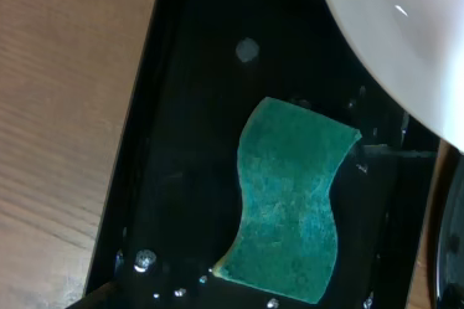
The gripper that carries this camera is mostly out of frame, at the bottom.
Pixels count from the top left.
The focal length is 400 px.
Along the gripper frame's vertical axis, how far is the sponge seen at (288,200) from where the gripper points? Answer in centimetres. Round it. down by 6 centimeters
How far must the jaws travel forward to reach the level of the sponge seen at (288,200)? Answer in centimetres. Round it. 14 centimeters
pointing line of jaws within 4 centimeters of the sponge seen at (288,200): no
